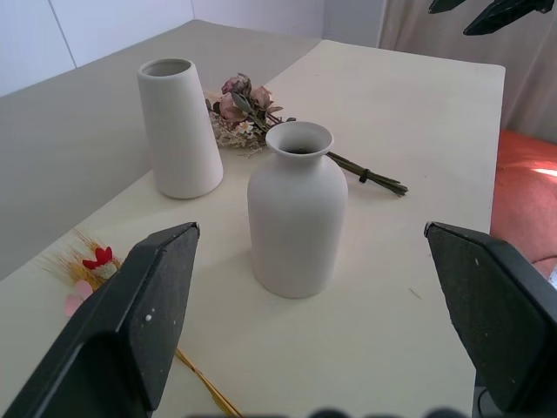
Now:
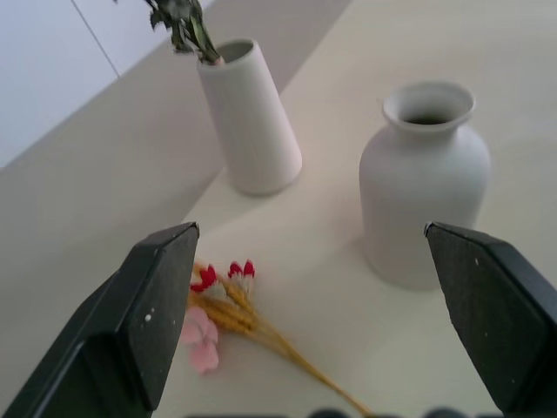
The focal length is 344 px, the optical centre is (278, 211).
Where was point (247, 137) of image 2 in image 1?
[173, 143]
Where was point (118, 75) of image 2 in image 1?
[76, 66]
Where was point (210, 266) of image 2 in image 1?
[108, 248]
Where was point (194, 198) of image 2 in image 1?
[117, 191]
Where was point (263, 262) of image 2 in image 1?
hidden
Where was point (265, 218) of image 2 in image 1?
[177, 219]
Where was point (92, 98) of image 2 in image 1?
[43, 83]
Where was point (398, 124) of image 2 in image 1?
[278, 152]
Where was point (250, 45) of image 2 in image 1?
[188, 65]
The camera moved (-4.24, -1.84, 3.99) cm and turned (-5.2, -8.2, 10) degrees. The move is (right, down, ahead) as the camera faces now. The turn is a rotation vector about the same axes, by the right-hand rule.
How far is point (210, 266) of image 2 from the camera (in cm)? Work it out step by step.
In image 1: (108, 248)
Lens distortion: small
Without the rotation = (108, 248) rotated by (5.2, 8.2, -10) degrees = (172, 239)
Parallax in x = 172 - 210 = -38 px
Pixels from centre = 172 - 278 = -106 px
Depth = (focal length * move right - pixels from centre * move ahead) / parallax = (344 * (-4.24) - (-106) * 3.99) / (-38) = (-1458.56 - (-422.94)) / (-38) = -1035.62 / (-38) = 27.3 cm
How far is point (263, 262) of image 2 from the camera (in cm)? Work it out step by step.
In image 1: hidden, so can't triangulate
Depth ≈ 31.5 cm
